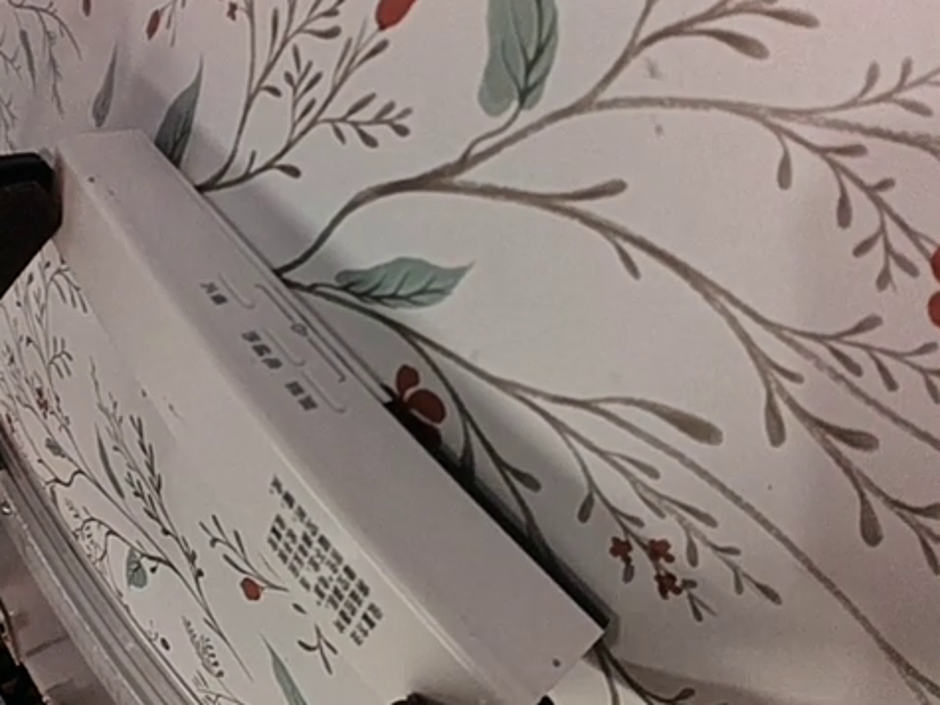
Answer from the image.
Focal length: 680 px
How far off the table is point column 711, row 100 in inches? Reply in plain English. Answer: Its height is 0 in.
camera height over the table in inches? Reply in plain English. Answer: The camera is at 3 in.
